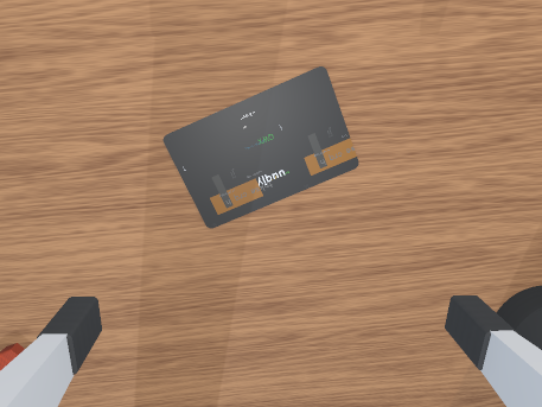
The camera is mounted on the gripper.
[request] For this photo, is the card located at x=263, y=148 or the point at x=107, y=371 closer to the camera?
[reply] It looks like the card located at x=263, y=148 is nearer.
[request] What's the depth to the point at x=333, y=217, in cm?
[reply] It's 18.6 cm away.
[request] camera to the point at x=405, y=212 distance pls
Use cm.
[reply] Its depth is about 18.8 cm.
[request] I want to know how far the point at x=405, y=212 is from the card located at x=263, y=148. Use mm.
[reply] roughly 84 mm
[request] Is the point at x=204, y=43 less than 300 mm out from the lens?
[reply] Yep
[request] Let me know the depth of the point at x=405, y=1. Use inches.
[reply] Close to 6.1 in.
